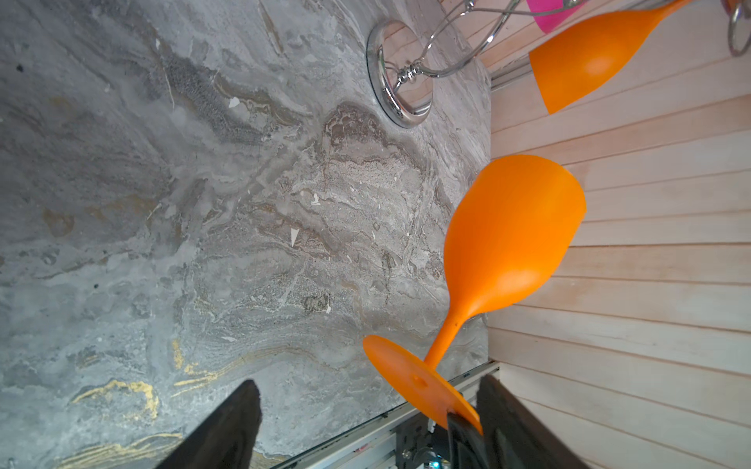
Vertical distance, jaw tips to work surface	19cm
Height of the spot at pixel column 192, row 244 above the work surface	0cm
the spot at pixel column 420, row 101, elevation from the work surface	2cm
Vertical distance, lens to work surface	26cm
